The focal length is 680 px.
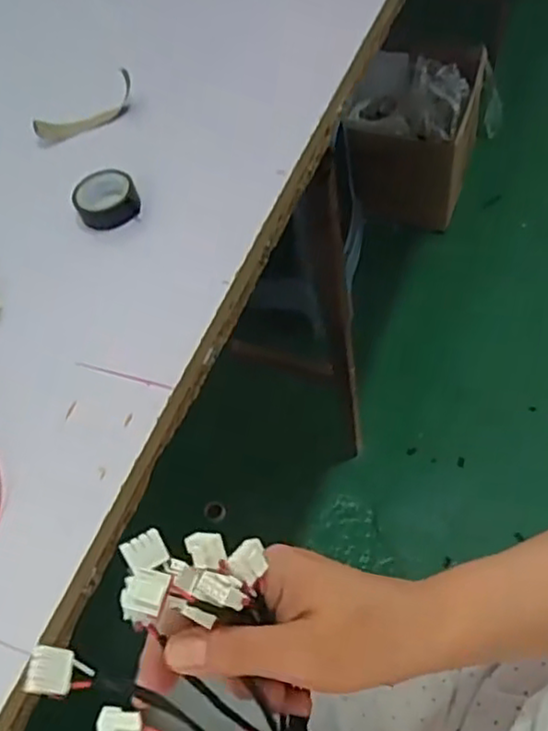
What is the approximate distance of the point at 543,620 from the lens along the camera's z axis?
31.4 cm

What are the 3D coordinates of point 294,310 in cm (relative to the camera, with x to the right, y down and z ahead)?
(4.5, -11.3, 143.7)

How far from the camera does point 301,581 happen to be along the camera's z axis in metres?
0.297

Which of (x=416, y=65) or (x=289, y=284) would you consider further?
(x=416, y=65)

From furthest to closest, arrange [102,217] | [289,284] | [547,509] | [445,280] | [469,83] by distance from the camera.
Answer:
[445,280] → [469,83] → [289,284] → [547,509] → [102,217]

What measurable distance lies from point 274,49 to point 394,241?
0.647 m

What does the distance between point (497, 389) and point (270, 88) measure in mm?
1287

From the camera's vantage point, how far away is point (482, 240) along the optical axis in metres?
1.770

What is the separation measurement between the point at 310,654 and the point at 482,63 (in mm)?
1569

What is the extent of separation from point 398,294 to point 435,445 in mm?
590

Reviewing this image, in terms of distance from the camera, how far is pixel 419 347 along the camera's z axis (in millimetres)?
1911

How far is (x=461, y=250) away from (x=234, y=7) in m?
0.947

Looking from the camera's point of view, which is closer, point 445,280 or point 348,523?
point 348,523

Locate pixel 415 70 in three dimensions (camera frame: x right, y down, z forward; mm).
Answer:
(349, -715, 1700)

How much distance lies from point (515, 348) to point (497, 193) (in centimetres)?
51.3

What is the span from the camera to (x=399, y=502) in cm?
123.9

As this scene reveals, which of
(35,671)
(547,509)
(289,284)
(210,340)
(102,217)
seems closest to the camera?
(35,671)

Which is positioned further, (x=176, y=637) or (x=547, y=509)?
(x=547, y=509)

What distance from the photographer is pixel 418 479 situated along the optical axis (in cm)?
126.0

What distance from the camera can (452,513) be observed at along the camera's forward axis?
121.5cm

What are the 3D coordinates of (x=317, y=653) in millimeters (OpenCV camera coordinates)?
(19, 124, 281)

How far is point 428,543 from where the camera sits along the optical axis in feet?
3.902

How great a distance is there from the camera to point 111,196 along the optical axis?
594mm
